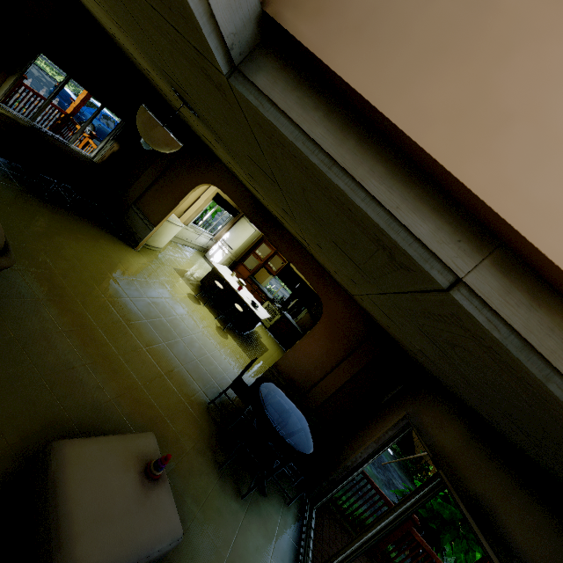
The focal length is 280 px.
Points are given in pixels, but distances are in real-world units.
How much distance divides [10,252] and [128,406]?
196 centimetres

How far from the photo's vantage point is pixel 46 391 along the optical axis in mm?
2637

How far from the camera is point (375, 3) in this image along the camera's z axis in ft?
2.64

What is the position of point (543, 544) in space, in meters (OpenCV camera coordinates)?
(1.71, 1.72, 1.84)

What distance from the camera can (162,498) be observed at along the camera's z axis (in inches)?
91.8

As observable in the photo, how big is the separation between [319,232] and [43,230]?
4621 mm

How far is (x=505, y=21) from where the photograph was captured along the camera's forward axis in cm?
74

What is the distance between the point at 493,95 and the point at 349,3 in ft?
1.59

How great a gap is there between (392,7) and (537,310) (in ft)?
3.07

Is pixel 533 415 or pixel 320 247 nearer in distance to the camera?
pixel 533 415

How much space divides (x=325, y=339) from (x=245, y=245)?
250 inches

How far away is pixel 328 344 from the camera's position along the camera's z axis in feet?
18.2

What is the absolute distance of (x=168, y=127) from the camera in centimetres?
645

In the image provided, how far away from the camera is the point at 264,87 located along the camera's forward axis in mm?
942

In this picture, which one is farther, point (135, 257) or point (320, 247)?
point (135, 257)

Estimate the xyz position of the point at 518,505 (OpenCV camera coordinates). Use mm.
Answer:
(1800, 1699, 2137)

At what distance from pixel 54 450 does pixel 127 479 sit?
0.59 m

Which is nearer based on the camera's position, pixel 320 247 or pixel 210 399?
pixel 320 247

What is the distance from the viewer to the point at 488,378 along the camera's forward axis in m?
1.25

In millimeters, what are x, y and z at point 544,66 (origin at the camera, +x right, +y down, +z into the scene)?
(670, -549, 719)

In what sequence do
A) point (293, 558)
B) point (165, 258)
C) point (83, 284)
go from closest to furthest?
point (293, 558) < point (83, 284) < point (165, 258)

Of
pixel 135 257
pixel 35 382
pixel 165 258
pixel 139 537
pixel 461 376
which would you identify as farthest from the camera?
pixel 165 258

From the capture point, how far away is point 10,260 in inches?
95.6
